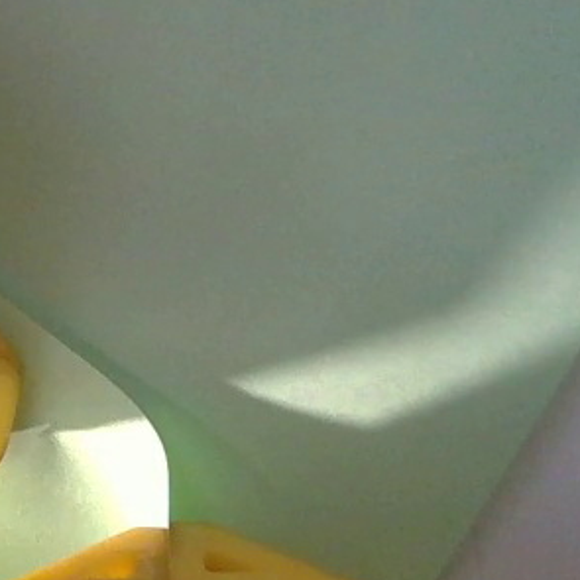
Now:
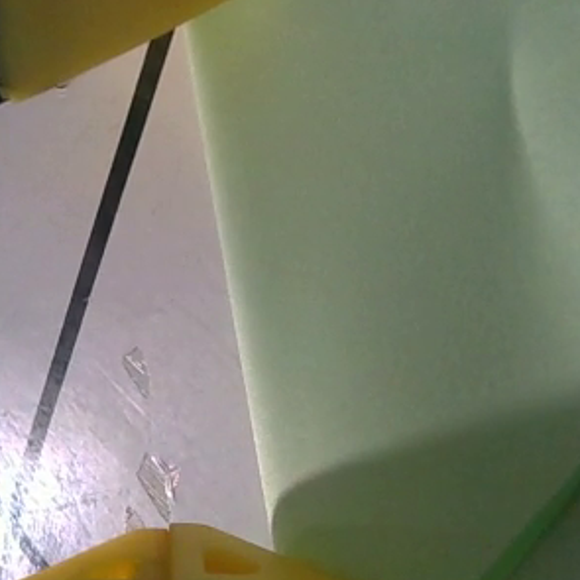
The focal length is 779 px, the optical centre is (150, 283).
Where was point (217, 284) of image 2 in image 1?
out of view
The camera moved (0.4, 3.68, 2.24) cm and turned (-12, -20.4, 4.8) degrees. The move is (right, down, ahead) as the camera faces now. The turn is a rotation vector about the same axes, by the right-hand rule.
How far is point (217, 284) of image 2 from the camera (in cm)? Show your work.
In image 1: out of view, so can't triangulate
Depth by eye ≈ 10.3 cm
